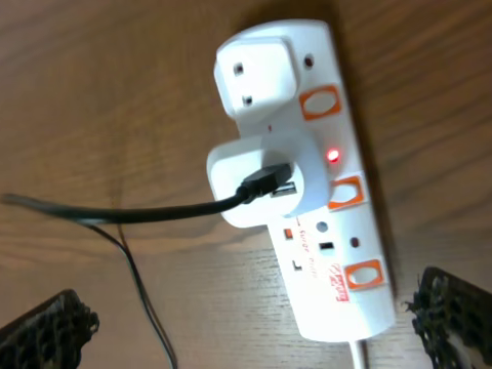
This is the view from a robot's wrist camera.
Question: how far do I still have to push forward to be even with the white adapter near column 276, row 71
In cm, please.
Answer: About 12.0 centimetres

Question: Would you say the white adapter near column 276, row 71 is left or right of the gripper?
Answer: Right

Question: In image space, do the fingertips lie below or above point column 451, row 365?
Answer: Above

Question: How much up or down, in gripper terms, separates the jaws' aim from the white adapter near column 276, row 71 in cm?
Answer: Up: 5.1 centimetres

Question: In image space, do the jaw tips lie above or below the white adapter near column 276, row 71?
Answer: Below

